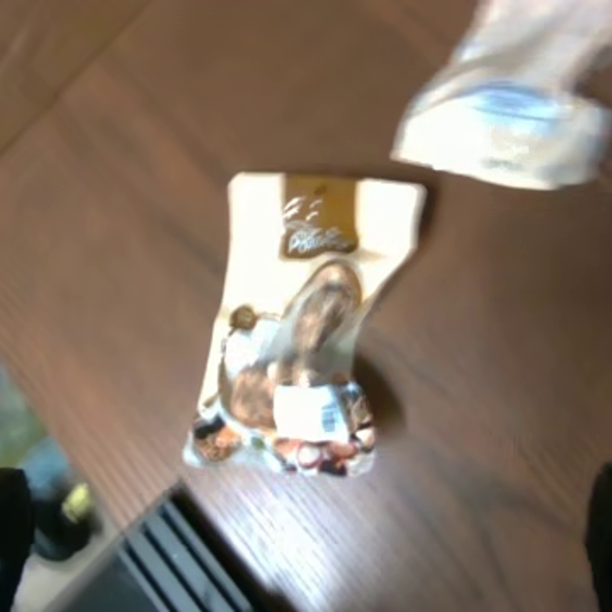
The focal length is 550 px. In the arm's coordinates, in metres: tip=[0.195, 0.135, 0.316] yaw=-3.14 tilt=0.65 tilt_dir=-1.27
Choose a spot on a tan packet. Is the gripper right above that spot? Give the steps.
Tan packet: at (323, 228)
Spot straight below the gripper: (366, 424)
Gap right in the image ≈ -0.031 m
Gap up in the image ≈ 0.144 m
Image right, in the arm's axes = (cos(yaw), sin(yaw)) = (cos(-3.14), sin(-3.14)) = (-1.000, -0.002)
Image up, in the arm's axes = (-sin(yaw), cos(yaw)) = (0.002, -1.000)
Move = gap right · image right + gap up · image up = -0.031 · (-1.000, -0.002) + 0.144 · (0.002, -1.000) = (0.031, -0.144) m
Goal = tip + move = (0.195, 0.135) + (0.031, -0.144) = (0.226, -0.009) m
Length of the move = √(0.031² + (-0.144)²) = 0.147 m
Lined up (within 0.02 m)? 0.147 ≥ 0.02, so no
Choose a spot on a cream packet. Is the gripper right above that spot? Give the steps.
Cream packet: at (500, 126)
Spot straight below the gripper: (366, 424)
Gap right in the image ≈ 0.094 m
Gap up in the image ≈ 0.201 m
Image right, in the arm's axes = (cos(yaw), sin(yaw)) = (cos(-3.14), sin(-3.14)) = (-1.000, -0.002)
Image up, in the arm's axes = (-sin(yaw), cos(yaw)) = (0.002, -1.000)
Move = gap right · image right + gap up · image up = 0.094 · (-1.000, -0.002) + 0.201 · (0.002, -1.000) = (-0.094, -0.201) m
Goal = tip + move = (0.195, 0.135) + (-0.094, -0.201) = (0.101, -0.066) m
Length of the move = √((-0.094)² + (-0.201)²) = 0.222 m
Lined up (within 0.02 m)? 0.222 ≥ 0.02, so no
